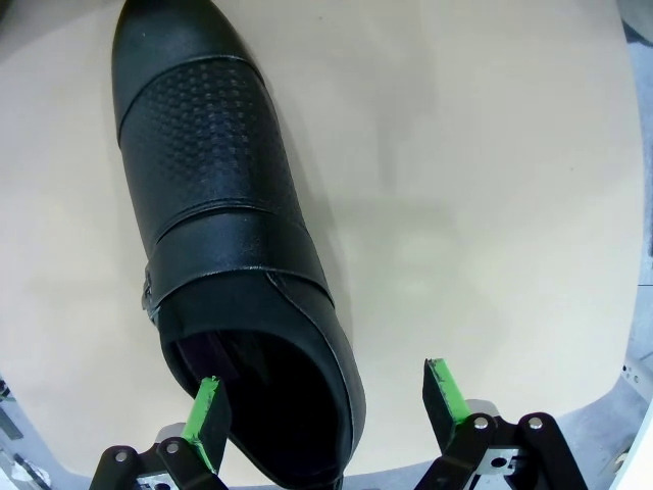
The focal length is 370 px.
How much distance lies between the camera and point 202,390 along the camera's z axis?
12.5 cm

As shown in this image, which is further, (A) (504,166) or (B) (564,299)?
(B) (564,299)

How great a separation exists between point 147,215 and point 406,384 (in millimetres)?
199

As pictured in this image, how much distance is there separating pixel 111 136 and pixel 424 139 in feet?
0.610

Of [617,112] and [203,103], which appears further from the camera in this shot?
[617,112]

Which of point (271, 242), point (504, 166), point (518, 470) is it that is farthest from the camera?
point (504, 166)

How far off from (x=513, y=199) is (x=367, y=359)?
140mm

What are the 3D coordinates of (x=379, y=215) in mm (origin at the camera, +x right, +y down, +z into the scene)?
(31, -24, 209)

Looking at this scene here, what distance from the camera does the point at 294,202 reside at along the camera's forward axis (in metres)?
0.155

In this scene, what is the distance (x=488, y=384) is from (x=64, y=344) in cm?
33.2

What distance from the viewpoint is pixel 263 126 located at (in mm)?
149

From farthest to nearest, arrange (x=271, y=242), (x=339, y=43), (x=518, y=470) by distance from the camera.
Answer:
(x=339, y=43) > (x=271, y=242) > (x=518, y=470)

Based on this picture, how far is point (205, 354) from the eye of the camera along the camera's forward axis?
0.475 ft

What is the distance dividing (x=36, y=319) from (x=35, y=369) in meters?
0.060

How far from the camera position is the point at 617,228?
0.693 ft

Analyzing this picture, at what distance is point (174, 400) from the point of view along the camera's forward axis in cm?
25.3

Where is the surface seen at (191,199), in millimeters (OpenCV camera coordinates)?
(-48, -21, 127)

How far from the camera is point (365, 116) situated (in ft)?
0.627

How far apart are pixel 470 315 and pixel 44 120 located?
31.6cm

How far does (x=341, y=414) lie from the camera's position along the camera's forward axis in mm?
144

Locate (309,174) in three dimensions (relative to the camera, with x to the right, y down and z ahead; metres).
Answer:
(-0.009, -0.046, 0.201)

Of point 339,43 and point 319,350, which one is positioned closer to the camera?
point 319,350

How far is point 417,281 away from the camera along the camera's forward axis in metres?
0.222
